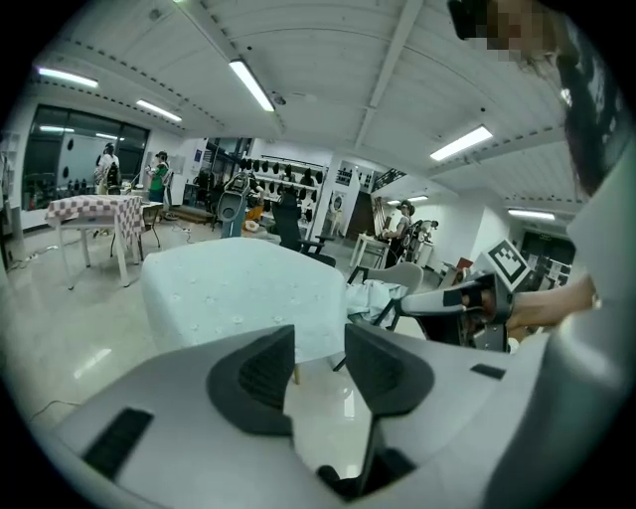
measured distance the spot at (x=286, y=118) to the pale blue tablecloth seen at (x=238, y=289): 13.1 feet
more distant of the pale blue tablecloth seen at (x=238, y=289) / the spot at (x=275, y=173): the spot at (x=275, y=173)
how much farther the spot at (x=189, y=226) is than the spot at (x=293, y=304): 8.6 feet
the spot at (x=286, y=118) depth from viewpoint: 8.9 feet
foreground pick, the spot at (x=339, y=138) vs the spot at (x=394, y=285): the spot at (x=394, y=285)
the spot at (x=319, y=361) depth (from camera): 3.0 feet
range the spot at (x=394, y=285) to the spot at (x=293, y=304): 3.1 feet
